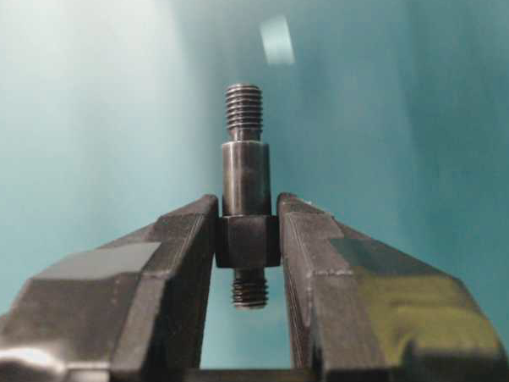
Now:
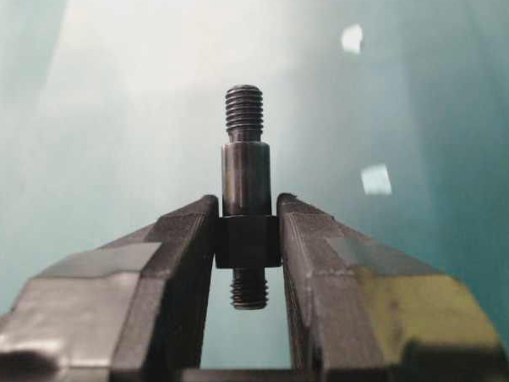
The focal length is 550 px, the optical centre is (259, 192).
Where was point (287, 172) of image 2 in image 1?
[202, 50]
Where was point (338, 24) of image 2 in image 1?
out of view
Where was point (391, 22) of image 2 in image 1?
out of view
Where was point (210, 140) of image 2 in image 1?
[119, 16]
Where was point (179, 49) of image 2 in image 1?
out of view
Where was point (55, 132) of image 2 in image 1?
out of view
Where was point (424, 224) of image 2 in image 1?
[337, 99]
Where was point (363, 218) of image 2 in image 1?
[278, 96]
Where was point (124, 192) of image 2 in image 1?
[37, 82]
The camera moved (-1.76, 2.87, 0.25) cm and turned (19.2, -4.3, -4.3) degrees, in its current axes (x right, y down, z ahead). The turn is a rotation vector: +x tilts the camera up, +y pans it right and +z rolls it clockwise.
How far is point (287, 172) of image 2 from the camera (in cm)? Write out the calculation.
Match in image 1: (202, 50)
Lens distortion: small
Without the rotation = (202, 50) rotated by (-19.2, 4.3, 4.3) degrees = (248, 235)
Disparity in y = 235 - 172 = 63 px
Pixels from centre = 235 - 192 = 43 px
Depth = (focal length * move down - pixels from centre * move ahead) / disparity = (550 * 2.87 - 43 * 0.25) / 63 = (1578.5 - 10.75) / 63 = 1567.75 / 63 = 24.9 cm
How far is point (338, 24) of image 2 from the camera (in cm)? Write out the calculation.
Match in image 1: out of view, so can't triangulate
Depth by eye ≈ 29.2 cm
